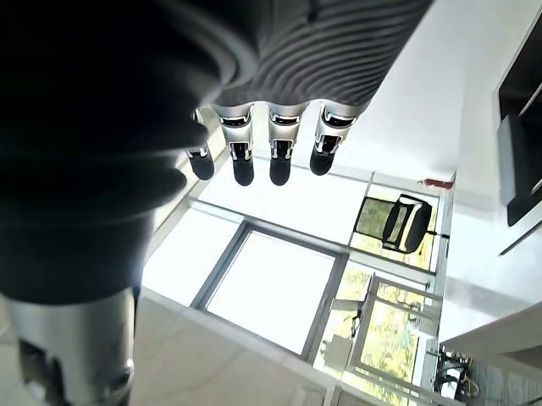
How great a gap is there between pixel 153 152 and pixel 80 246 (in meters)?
0.024

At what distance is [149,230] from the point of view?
6.8 cm

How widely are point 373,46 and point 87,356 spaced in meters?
0.108

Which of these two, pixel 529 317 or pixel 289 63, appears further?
pixel 529 317

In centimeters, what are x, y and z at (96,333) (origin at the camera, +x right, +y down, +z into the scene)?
(-3.8, 2.7, 6.2)

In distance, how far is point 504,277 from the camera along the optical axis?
284mm

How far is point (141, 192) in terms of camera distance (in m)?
0.058

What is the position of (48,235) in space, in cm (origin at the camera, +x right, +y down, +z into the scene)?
(-4.0, 0.3, 5.0)

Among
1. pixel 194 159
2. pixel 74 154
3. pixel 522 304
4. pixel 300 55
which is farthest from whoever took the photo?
pixel 522 304

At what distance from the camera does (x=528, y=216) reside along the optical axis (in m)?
0.265

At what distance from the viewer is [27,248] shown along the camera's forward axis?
0.163 ft

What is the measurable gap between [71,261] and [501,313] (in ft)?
1.206

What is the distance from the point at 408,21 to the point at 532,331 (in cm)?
33.9

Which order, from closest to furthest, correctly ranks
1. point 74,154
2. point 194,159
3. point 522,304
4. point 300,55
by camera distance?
point 74,154, point 300,55, point 194,159, point 522,304

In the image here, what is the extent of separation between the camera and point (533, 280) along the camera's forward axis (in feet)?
0.763

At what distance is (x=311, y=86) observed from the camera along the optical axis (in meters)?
0.088

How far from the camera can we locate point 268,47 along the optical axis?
0.225ft

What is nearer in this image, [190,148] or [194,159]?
[190,148]

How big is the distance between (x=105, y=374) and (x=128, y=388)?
18mm

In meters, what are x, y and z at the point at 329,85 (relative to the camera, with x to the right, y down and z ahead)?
(0.023, -0.044, 0.088)

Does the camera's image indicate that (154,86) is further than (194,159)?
No

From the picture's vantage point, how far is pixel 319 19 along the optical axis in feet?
0.205
